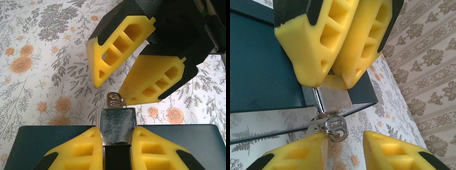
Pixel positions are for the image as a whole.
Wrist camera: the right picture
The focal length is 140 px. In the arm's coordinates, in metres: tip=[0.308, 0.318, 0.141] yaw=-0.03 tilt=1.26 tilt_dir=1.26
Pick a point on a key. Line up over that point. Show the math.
Key: at (336, 127)
Where the gripper would land: (345, 137)
Offset right in the image ≈ -0.013 m
Offset up in the image ≈ 0.002 m
Image right, in the arm's axes = (cos(yaw), sin(yaw)) = (cos(-0.03), sin(-0.03)) = (1.000, -0.030)
Image up, in the arm's axes = (-sin(yaw), cos(yaw)) = (0.030, 1.000)
Move = offset right × image right + offset up × image up = -0.013 × (1.000, -0.030) + 0.002 × (0.030, 1.000) = (-0.013, 0.002) m
New position = tip + move = (0.308, 0.318) + (-0.013, 0.002) = (0.295, 0.320) m
Distance to move = √((-0.013)² + 0.002²) = 0.013 m
Already lined up (within 0.02 m)? 0.013 < 0.02, so yes
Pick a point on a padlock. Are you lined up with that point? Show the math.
Padlock: at (334, 97)
Where the gripper would land: (345, 137)
Offset right in the image ≈ -0.021 m
Offset up in the image ≈ 0.015 m
Image right, in the arm's axes = (cos(yaw), sin(yaw)) = (cos(-0.03), sin(-0.03)) = (1.000, -0.030)
Image up, in the arm's axes = (-sin(yaw), cos(yaw)) = (0.030, 1.000)
Move = offset right × image right + offset up × image up = -0.021 × (1.000, -0.030) + 0.015 × (0.030, 1.000) = (-0.021, 0.016) m
New position = tip + move = (0.308, 0.318) + (-0.021, 0.016) = (0.287, 0.334) m
Distance to move = √((-0.021)² + 0.016²) = 0.026 m
Lined up (within 0.02 m)? 0.026 ≥ 0.02, so no
